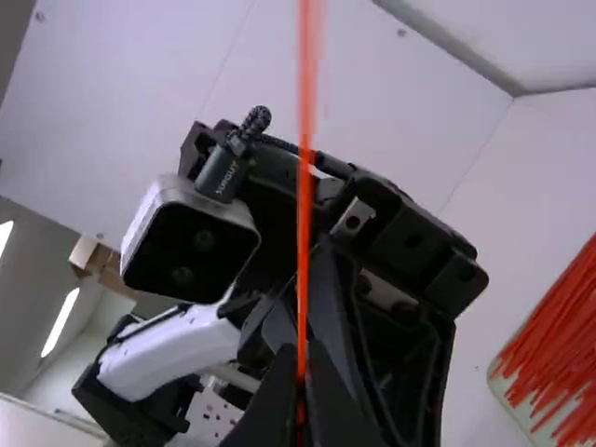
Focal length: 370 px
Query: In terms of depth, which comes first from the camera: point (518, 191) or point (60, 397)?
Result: point (518, 191)
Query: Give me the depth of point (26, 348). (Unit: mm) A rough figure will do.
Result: 4098 mm
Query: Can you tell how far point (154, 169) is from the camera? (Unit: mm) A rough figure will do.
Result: 839 mm
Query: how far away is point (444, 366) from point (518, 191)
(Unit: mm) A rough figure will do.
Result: 650 mm
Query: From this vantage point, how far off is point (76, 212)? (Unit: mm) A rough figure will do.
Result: 861 mm
